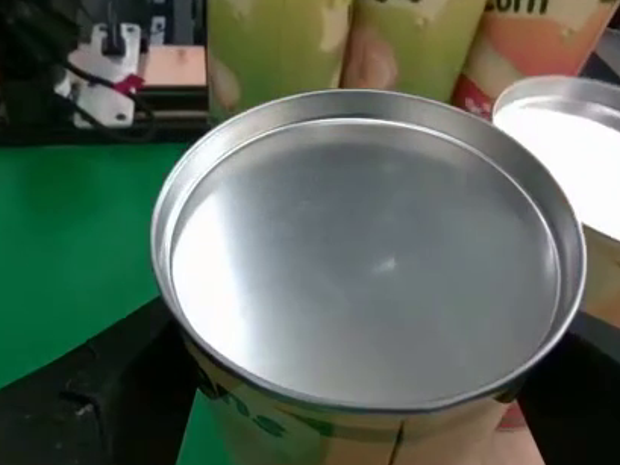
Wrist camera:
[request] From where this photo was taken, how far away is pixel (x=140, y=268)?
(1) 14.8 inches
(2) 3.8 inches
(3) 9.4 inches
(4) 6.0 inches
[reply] 1
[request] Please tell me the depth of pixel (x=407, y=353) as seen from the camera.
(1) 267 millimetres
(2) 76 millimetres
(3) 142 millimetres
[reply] 2
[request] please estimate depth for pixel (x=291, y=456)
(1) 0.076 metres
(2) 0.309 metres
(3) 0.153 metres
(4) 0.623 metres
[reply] 1
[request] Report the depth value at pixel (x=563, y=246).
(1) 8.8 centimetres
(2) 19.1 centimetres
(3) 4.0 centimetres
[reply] 1
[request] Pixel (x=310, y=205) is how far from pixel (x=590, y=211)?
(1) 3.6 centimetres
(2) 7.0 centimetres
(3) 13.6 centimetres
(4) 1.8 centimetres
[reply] 2
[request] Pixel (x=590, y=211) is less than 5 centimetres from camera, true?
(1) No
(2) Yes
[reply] 1
